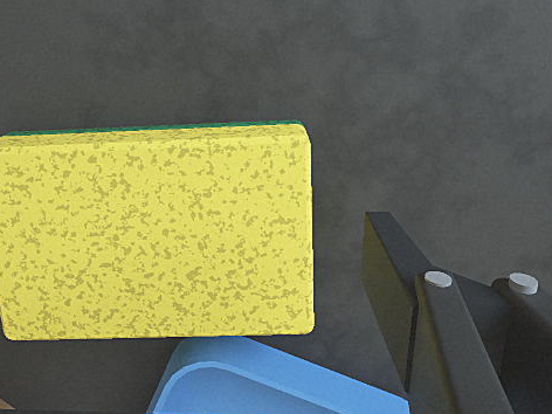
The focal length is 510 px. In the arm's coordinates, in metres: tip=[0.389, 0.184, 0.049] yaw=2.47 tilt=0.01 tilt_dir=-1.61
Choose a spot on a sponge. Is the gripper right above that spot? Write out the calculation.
Sponge: at (150, 230)
Spot straight below the gripper: (182, 190)
Error right in the picture ≈ -0.012 m
Error up in the picture ≈ -0.014 m
Picture right, in the arm's axes = (cos(yaw), sin(yaw)) = (cos(2.47), sin(2.47)) = (-0.783, 0.622)
Picture up, in the arm's axes = (-sin(yaw), cos(yaw)) = (-0.622, -0.783)
Move = error right * picture right + error up * picture up = -0.012 * (-0.783, 0.622) + (-0.014) * (-0.622, -0.783) = (0.018, 0.003) m
Target = tip + move = (0.389, 0.184) + (0.018, 0.003) = (0.407, 0.187) m
Length of the move = sqrt(0.018^2 + 0.003^2) = 0.018 m
Lined up (within 0.02 m)? 0.018 < 0.02, so yes
